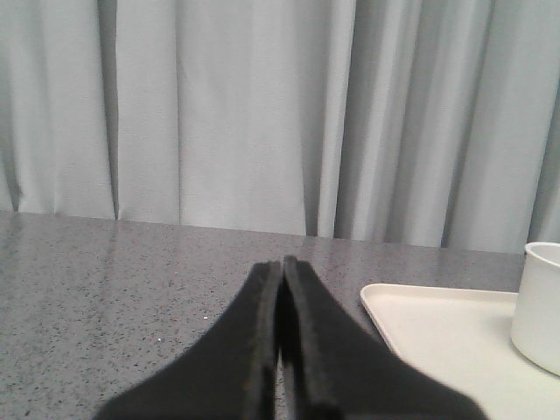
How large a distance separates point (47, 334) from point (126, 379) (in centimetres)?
8.6

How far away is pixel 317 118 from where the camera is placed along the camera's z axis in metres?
0.64

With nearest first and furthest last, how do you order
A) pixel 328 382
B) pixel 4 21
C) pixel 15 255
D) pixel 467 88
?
pixel 328 382, pixel 15 255, pixel 4 21, pixel 467 88

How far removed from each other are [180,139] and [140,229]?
0.458 feet

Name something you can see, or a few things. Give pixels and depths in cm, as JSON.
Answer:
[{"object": "plate", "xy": [437, 328], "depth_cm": 39.0}, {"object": "mug", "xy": [538, 302], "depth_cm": 33.7}]

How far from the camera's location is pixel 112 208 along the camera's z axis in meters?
0.62

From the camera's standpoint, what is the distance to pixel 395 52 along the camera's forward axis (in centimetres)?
61.8

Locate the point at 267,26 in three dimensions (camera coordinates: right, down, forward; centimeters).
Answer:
(-1.8, -22.3, 58.6)

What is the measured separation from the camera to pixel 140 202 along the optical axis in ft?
2.03

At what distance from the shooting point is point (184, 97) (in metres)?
0.61

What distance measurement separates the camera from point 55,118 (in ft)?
1.91

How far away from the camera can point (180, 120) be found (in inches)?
24.30

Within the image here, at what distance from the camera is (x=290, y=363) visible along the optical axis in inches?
3.61

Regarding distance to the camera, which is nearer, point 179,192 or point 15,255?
point 15,255

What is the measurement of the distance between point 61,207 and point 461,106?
59.9 centimetres

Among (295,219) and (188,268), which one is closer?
(188,268)

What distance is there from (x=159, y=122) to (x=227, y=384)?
0.56m

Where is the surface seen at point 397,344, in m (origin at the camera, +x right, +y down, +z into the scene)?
(0.097, 0.127, 0.357)
